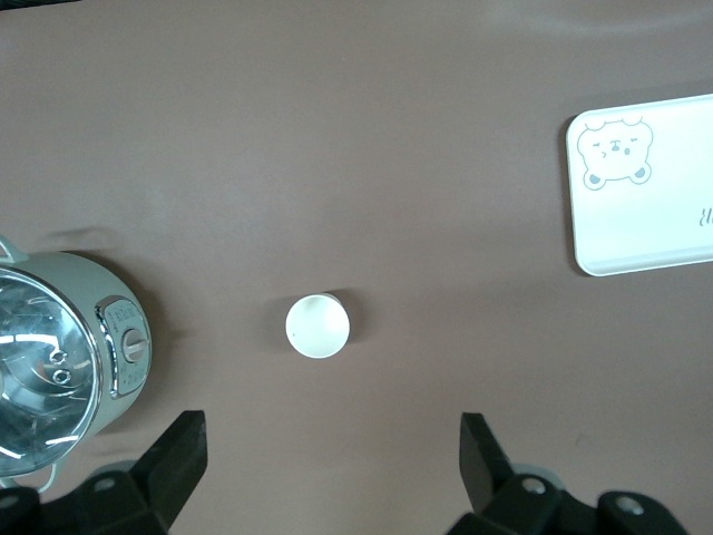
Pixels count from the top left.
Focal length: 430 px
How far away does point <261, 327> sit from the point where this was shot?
60.4 centimeters.
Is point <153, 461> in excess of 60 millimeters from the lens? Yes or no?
yes
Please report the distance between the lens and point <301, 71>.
I'd estimate 56.6 centimeters.
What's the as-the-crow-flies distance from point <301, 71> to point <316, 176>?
It's about 13.7 centimeters.
